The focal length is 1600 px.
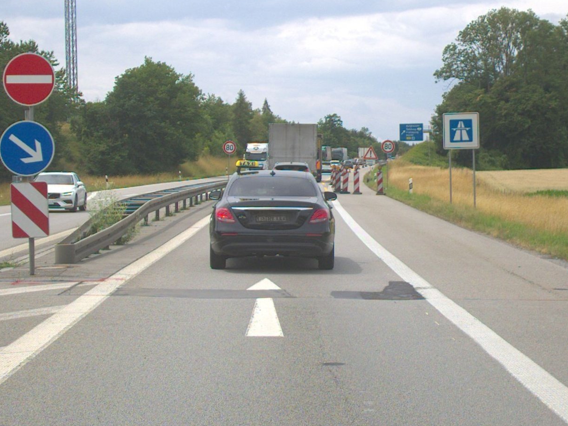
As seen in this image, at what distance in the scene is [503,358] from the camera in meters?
13.0

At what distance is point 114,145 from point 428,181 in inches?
1878

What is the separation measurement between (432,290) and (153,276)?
4.08 m

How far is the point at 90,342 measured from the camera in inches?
549

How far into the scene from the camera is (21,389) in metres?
11.0

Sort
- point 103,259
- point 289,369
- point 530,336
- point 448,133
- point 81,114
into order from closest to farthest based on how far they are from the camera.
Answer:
point 289,369 < point 530,336 < point 81,114 < point 103,259 < point 448,133

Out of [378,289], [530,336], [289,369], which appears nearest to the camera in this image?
[289,369]

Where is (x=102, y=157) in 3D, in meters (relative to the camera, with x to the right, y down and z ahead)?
(-2.49, -0.76, 21.89)

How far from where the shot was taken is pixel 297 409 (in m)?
10.2

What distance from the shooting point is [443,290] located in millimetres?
20407

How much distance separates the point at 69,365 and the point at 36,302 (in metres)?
5.49

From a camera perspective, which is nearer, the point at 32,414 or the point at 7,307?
the point at 32,414

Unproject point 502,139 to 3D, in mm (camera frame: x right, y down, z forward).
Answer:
(7679, -2559, 56217)

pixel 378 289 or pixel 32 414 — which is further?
pixel 378 289

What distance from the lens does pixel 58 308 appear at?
1713 cm

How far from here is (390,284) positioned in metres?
21.5

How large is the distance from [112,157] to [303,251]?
2.90 metres

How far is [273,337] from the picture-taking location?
47.8ft

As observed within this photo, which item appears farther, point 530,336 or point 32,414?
point 530,336

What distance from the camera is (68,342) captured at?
1397 cm

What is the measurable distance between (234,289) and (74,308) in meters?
3.18

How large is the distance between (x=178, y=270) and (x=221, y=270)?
0.64 metres

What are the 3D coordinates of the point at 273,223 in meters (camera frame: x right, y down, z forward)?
(-0.14, 0.15, 22.15)
